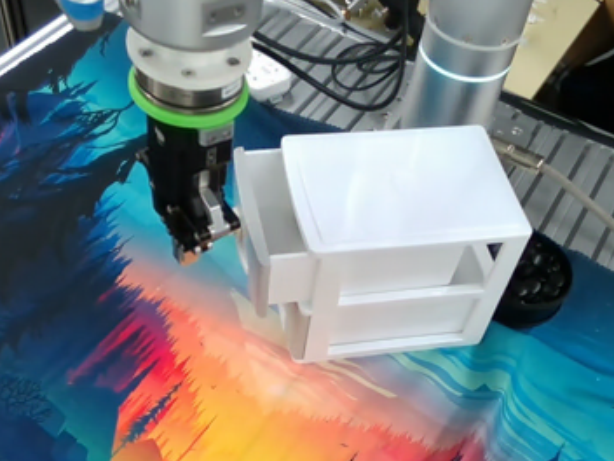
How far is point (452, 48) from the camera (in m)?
1.002
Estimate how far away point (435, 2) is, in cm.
100.1
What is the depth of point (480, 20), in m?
0.959
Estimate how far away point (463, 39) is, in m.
0.985
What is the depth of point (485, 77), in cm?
102.9
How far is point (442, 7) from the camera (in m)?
0.984
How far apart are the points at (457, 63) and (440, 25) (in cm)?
5.3
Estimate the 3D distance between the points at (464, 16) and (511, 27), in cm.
6.1
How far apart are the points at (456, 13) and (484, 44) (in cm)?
5.3
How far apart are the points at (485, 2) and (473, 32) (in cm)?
4.1
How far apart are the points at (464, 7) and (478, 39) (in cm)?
4.3
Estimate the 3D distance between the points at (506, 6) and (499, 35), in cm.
4.1
